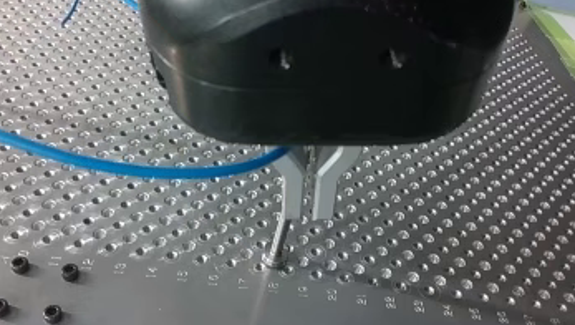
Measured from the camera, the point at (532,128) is 559 mm away.
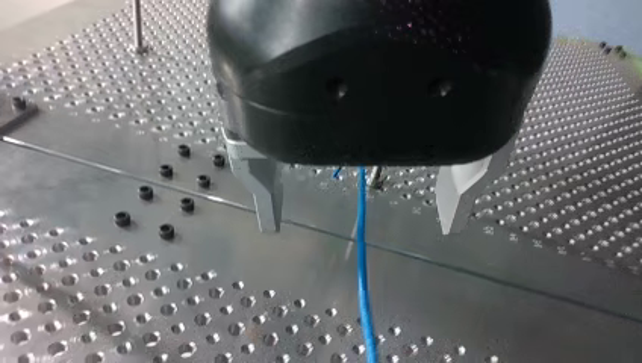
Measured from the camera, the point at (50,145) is 355 mm away.
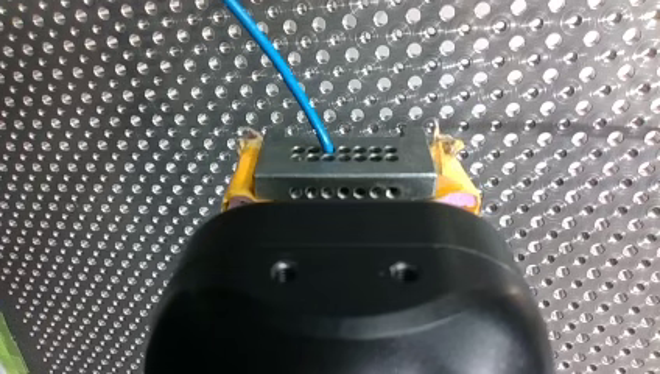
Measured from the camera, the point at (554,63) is 278 mm away.
